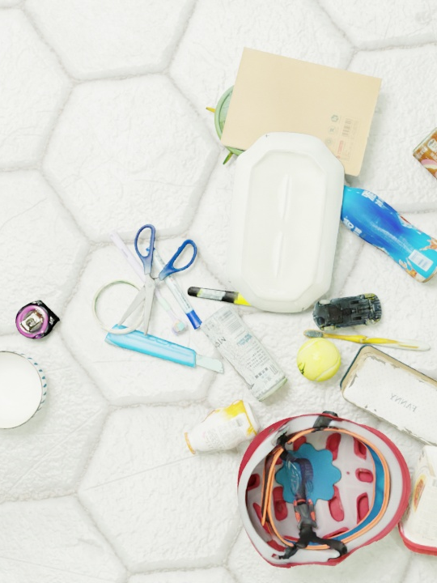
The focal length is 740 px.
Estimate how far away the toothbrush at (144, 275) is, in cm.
113.8
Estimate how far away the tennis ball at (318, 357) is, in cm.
110.0
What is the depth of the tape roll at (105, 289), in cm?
113.3
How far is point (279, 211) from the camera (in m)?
1.06
